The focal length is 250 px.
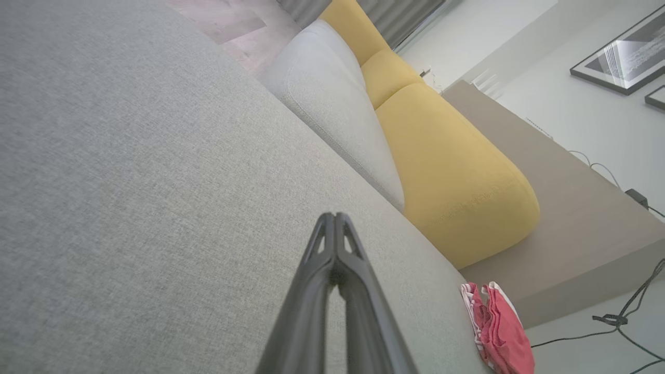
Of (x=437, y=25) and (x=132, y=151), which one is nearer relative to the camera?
(x=132, y=151)

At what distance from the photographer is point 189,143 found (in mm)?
219

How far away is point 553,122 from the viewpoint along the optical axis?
1.367 m

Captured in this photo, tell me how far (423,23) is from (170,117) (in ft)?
12.481

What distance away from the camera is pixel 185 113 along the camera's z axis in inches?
9.28

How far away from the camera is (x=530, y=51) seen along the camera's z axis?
167.2 cm

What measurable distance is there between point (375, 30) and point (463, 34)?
851mm

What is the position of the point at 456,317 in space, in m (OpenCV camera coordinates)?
(0.230, 0.223, 0.466)

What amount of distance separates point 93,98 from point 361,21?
9.381 ft

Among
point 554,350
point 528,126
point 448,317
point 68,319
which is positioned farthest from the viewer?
point 528,126

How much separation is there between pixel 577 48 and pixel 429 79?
95.7 cm

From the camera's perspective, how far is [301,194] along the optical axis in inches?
11.76

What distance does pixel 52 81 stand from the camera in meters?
0.163

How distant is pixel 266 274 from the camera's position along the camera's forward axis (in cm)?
20.7

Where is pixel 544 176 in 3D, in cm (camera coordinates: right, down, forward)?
(81.3, -8.1, 94.9)

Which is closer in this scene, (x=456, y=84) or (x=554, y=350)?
(x=554, y=350)

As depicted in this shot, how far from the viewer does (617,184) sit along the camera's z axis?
3.249 feet

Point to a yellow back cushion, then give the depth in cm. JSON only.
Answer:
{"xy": [447, 171], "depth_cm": 89.0}
